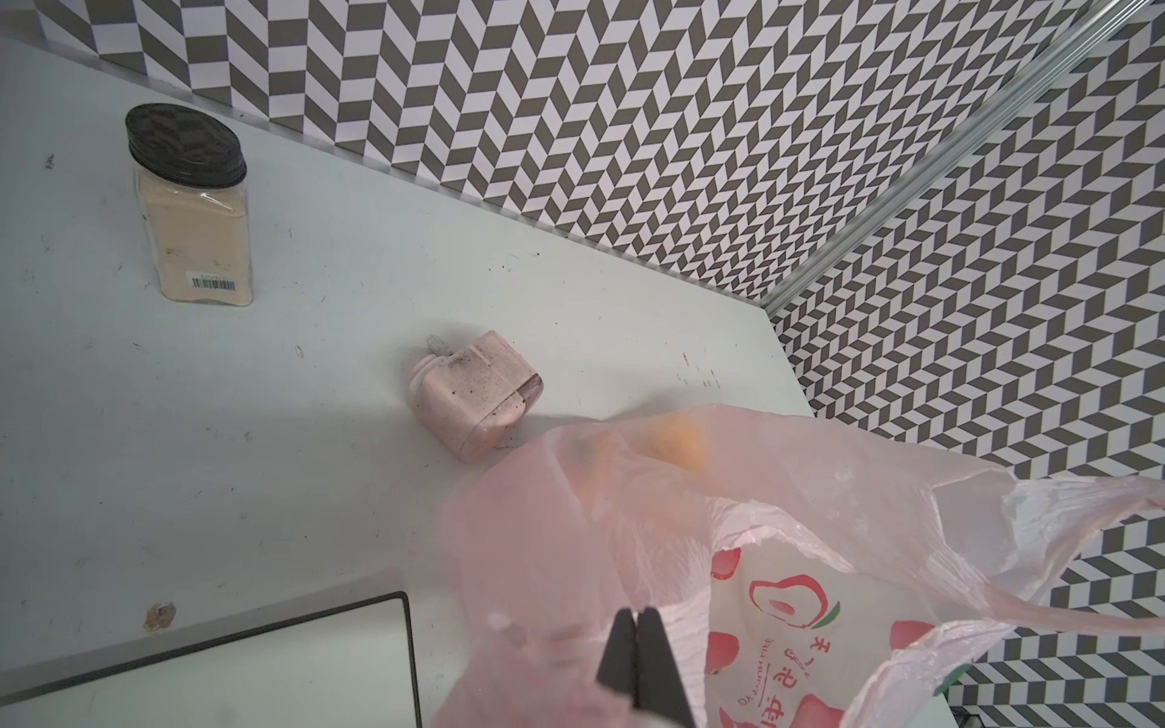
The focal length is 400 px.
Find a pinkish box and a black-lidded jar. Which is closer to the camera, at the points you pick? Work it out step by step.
Pinkish box: at (476, 394), depth: about 30.1 cm
Black-lidded jar: at (192, 208), depth: about 22.2 cm
Compare the depths: 22.2 < 30.1
Answer: black-lidded jar
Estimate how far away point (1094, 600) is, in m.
0.521
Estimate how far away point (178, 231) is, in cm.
23.0
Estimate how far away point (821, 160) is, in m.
0.608
